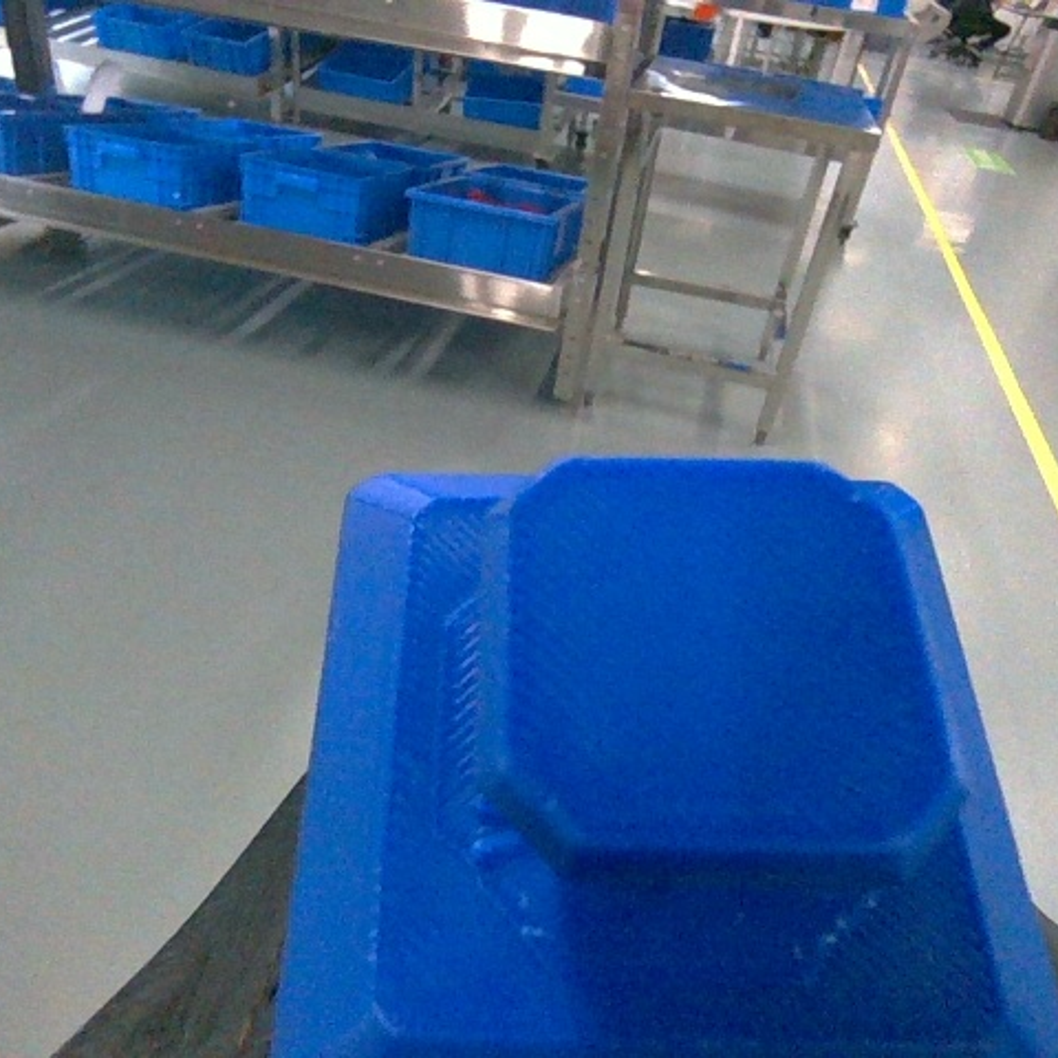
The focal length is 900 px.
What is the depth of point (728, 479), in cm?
6.3
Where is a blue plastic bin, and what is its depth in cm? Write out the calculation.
Position in the image: (479, 221)
Edge pixels: (410, 207), (572, 240)
Size in the image = sqrt((572 - 410)^2 + (240 - 207)^2) = 165 px
Real size: about 39.7 cm
Distance from the camera = focal length * real size / size in the image = 900 * 39.7 / 165 = 216.5 cm
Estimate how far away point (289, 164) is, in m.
2.114
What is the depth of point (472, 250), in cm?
205.7
